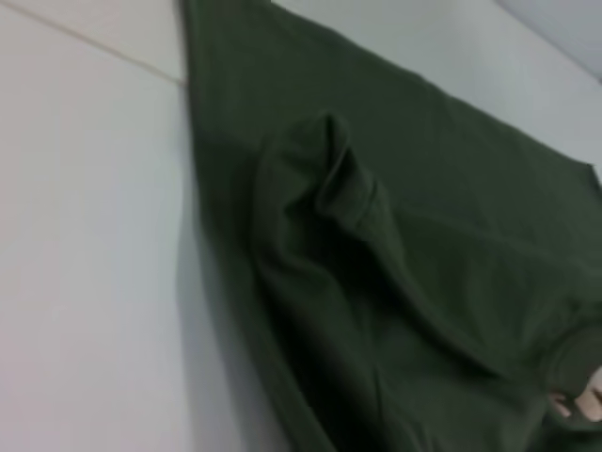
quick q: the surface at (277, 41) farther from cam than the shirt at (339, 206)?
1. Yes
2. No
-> 1
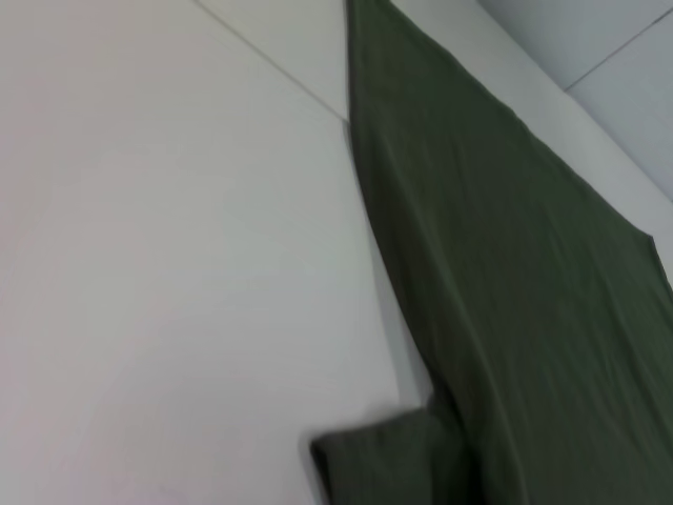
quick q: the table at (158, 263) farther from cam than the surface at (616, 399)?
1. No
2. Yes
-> 1
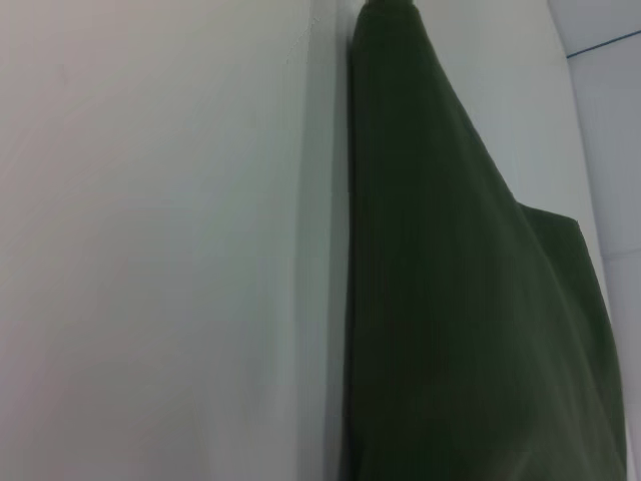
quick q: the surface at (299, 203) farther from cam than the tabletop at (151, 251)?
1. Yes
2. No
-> 1
